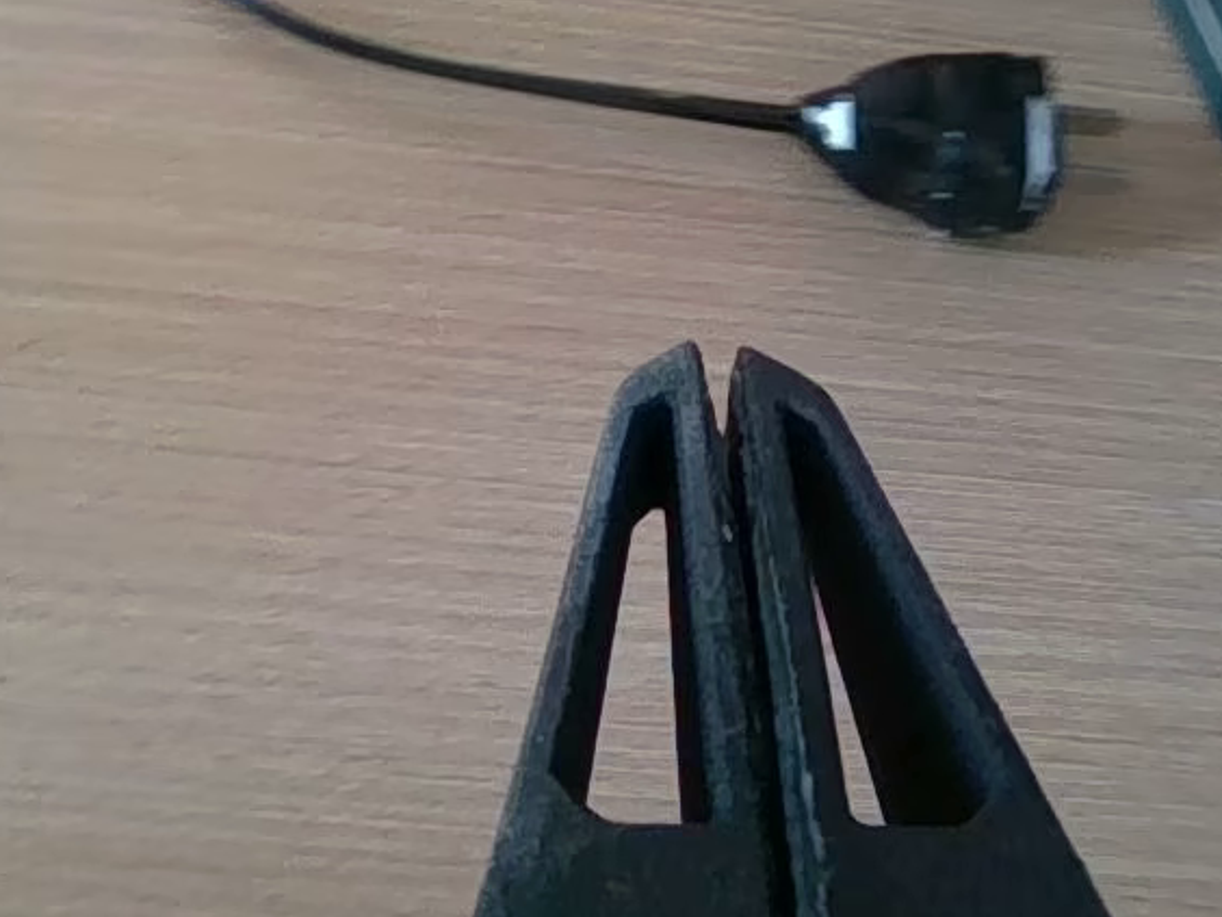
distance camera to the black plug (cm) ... 24.0
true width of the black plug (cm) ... 3.8
